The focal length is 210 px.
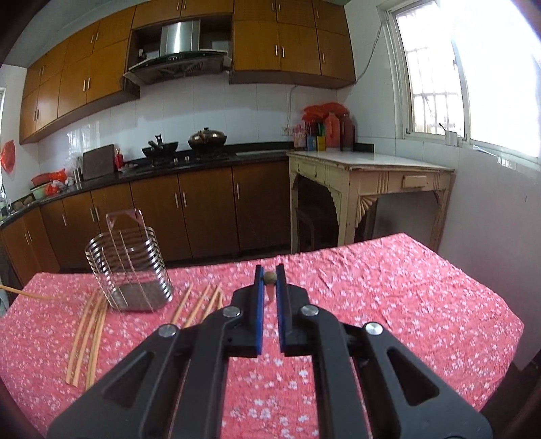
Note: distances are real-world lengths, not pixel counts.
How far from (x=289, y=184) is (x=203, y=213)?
623 mm

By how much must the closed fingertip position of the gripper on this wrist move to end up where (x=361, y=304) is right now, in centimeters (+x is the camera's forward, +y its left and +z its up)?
(18.2, -15.6, -10.8)

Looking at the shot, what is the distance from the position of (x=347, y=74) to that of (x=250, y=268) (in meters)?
1.87

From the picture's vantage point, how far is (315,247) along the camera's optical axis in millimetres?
1165

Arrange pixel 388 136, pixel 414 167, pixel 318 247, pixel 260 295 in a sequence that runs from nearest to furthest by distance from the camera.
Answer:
pixel 260 295
pixel 414 167
pixel 318 247
pixel 388 136

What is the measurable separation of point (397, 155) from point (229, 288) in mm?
1475

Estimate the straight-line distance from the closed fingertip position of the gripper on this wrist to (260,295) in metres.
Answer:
0.04

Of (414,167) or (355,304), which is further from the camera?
(414,167)

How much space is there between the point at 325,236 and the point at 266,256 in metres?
0.57

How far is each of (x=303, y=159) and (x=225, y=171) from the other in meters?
0.53

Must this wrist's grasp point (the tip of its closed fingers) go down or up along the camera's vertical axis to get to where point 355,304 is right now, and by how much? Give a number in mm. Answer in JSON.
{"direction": "down", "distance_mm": 106}

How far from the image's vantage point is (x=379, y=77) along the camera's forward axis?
3.876 feet

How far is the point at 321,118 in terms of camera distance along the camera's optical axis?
5.375 ft

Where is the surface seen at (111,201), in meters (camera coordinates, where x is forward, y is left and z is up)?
(1.168, 1.136, 0.138)

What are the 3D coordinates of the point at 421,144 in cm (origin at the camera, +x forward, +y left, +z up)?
(101.2, -97.9, 49.1)

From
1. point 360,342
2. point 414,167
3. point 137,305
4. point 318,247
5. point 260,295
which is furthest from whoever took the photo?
point 318,247

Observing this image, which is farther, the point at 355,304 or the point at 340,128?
the point at 340,128

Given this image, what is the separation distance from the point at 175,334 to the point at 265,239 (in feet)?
5.00

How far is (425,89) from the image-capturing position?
967 millimetres

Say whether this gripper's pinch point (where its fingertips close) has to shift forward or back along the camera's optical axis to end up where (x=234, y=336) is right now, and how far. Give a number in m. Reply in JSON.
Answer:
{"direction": "back", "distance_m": 0.060}

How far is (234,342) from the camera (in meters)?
0.07

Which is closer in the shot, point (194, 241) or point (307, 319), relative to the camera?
point (307, 319)

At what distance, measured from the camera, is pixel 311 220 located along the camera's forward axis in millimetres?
1119

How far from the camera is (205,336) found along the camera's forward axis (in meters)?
0.06

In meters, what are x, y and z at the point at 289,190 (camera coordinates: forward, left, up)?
(1.481, -0.140, 0.212)

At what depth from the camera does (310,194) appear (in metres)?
1.48

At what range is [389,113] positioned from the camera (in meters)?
1.22
